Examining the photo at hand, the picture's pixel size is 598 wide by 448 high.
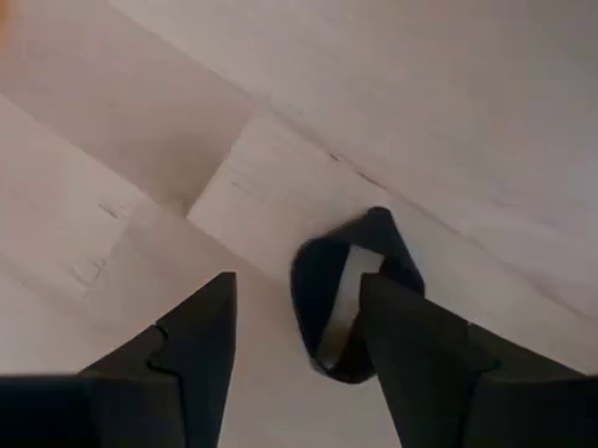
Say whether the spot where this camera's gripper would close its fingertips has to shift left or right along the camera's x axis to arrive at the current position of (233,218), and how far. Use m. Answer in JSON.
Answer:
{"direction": "left", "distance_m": 0.024}

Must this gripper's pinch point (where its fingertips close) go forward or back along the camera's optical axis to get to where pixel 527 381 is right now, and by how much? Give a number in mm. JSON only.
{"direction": "back", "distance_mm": 55}

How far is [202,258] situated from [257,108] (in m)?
0.06

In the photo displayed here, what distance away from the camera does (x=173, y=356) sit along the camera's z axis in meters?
0.06

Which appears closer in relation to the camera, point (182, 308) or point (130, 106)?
point (182, 308)

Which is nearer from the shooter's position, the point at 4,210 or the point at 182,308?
the point at 182,308

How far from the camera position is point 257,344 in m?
0.14

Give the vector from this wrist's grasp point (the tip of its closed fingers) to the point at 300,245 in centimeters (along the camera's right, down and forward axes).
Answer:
(-0.1, -1.0, 2.8)

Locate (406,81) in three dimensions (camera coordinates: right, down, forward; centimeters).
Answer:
(3.6, -4.8, 13.8)

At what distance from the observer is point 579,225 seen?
14.1cm

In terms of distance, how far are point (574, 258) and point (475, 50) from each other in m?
0.08

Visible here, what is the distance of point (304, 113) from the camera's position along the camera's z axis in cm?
13.7

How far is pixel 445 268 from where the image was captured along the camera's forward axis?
14.1 cm

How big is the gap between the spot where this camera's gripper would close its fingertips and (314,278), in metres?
0.02

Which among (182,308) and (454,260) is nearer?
(182,308)

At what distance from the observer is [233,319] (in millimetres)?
94

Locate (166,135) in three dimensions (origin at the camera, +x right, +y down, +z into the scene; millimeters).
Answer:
(-46, -31, 136)

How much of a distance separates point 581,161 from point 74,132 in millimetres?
172

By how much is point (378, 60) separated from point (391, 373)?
3.92 inches

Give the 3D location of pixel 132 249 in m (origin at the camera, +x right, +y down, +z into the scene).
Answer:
(-0.058, 0.009, 0.138)

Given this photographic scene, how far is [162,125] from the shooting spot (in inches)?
5.35

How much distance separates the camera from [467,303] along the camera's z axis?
141mm

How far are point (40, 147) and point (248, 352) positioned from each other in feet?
0.34

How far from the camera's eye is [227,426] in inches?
5.56

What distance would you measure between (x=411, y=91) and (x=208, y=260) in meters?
0.09
